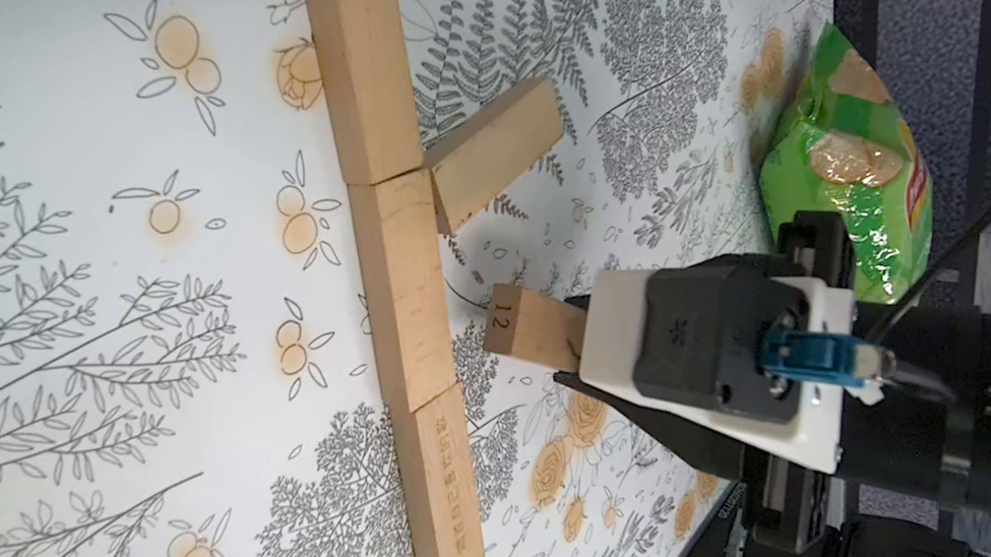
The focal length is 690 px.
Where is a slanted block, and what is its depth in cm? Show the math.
Pixel: (490, 153)
Endpoints: (466, 119), (518, 179)
Span in the image = sqrt((518 - 466)^2 + (179 - 119)^2) = 79 px
Actual span: about 2.9 cm
Depth = focal length * actual span / span in the image = 690 * 2.9 / 79 = 25.3 cm
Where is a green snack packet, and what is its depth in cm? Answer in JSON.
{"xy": [841, 174], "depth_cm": 42.6}
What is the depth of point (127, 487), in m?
0.180
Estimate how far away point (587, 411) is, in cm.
34.6
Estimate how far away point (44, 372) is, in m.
0.163
